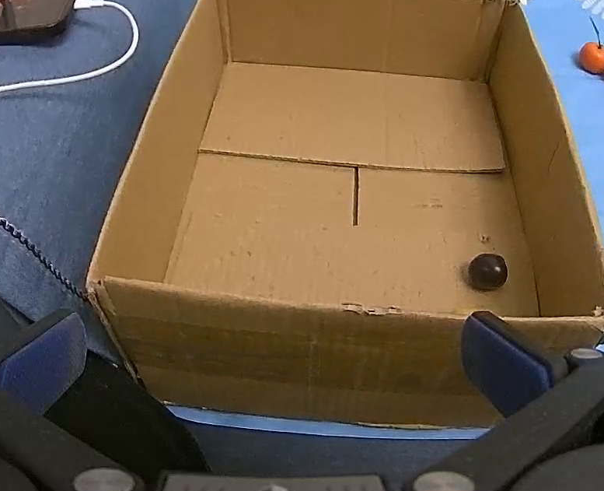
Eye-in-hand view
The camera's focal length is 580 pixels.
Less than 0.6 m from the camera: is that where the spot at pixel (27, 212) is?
Yes
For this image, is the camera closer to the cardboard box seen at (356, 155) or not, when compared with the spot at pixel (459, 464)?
No
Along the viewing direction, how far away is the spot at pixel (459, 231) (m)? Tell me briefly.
Somewhere near 0.43 m.
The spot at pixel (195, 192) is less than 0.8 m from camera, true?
Yes
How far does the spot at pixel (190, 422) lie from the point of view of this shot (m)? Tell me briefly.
Looks like 0.38 m.
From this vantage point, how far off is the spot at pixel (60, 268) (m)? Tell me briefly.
About 0.34 m.
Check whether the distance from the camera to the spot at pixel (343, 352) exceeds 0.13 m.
Yes
